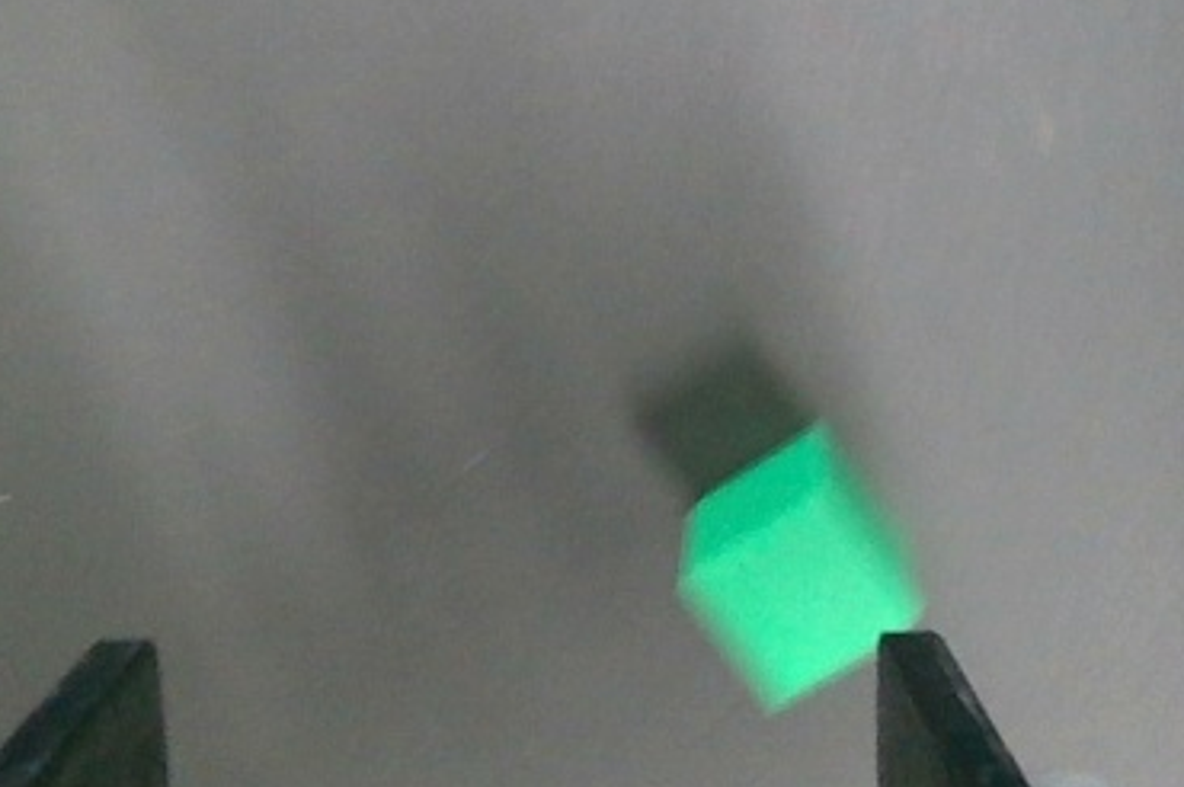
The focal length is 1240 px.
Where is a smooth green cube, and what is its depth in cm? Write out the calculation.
Location: (795, 580)
Opposite edges: (729, 478), (856, 663)
Size in pixels = √((856 − 729)² + (663 − 478)²) = 224 px
Real size ≈ 4.7 cm
Distance from the camera = focal length × real size / size in pixels = 1240 × 4.7 / 224 = 26.0 cm
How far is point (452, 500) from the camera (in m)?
0.292
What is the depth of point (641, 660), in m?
0.297
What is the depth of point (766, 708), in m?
0.296
